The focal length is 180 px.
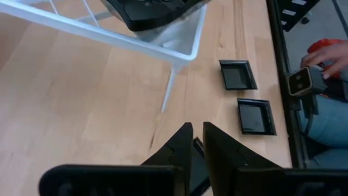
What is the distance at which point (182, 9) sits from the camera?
11.7cm

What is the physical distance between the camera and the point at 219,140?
0.256 ft

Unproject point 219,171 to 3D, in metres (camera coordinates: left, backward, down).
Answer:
(-0.015, -0.058, 0.024)

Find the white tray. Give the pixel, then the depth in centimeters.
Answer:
(162, 50), 13.9 centimeters

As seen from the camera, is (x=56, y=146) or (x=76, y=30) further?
(x=56, y=146)

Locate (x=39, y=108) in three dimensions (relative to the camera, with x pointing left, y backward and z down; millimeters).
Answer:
(195, -249, 13)

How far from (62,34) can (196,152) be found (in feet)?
1.09

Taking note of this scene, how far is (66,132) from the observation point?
244 millimetres

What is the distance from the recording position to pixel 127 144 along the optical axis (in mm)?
253

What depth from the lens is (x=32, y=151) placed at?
22.7 cm

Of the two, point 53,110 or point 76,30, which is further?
point 53,110

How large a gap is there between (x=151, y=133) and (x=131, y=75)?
10.5 centimetres

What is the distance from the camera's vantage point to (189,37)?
153mm

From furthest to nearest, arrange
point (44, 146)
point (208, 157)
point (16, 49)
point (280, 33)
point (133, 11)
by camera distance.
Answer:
point (280, 33)
point (16, 49)
point (44, 146)
point (133, 11)
point (208, 157)

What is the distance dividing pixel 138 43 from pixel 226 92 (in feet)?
0.73

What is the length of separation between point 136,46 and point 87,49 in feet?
0.67

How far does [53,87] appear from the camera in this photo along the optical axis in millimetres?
264

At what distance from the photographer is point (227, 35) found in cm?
37.7
